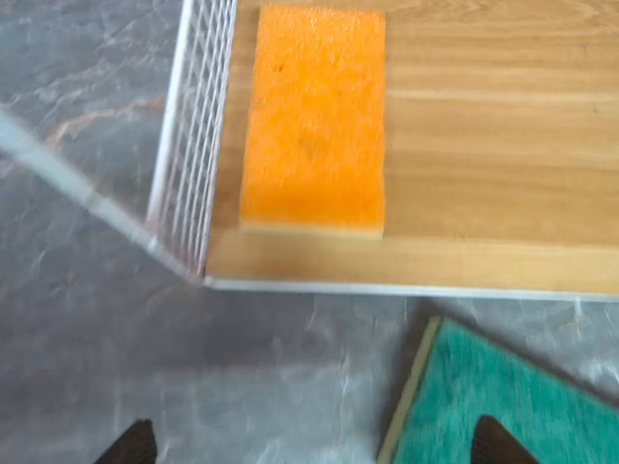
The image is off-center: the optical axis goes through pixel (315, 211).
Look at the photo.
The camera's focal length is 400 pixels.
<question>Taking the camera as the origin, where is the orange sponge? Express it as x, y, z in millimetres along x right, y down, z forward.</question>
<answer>(1, -43, 197)</answer>
